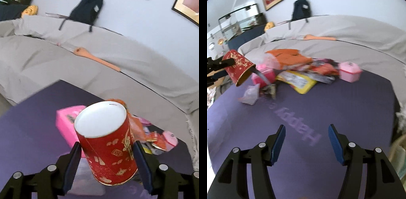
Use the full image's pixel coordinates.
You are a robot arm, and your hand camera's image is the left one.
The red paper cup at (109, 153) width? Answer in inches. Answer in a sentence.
For the red paper cup at (109, 153), the width is 2 in.
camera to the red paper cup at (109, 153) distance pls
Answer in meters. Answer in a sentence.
From the viewpoint of this photo, the red paper cup at (109, 153) is 0.10 m away.
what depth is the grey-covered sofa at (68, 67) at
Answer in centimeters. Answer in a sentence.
Looking through the camera, the grey-covered sofa at (68, 67) is about 64 cm away.
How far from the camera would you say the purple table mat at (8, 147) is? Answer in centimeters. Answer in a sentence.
The camera sees the purple table mat at (8, 147) at a depth of 17 cm.
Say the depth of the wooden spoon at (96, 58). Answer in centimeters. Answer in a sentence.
Measured from the camera, the wooden spoon at (96, 58) is 90 cm away.
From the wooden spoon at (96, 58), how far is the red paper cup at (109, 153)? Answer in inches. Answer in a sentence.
Taking depth into account, the wooden spoon at (96, 58) and the red paper cup at (109, 153) are 37 in apart.
